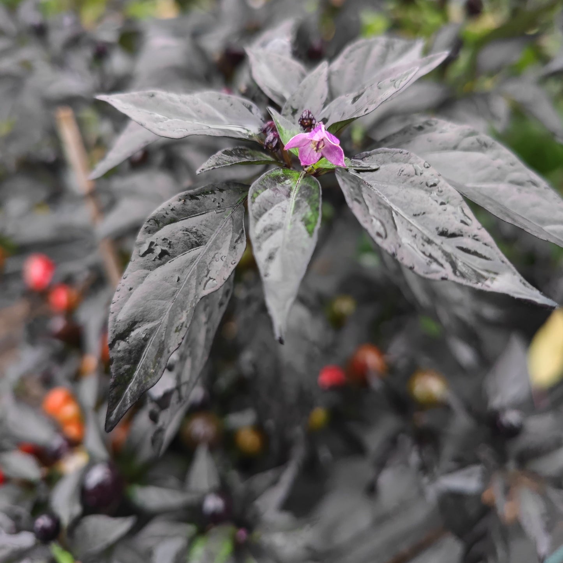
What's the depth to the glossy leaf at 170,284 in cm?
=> around 17.8 cm
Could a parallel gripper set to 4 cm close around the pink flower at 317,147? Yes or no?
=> yes
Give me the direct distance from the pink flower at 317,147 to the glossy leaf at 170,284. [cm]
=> around 5.6 cm
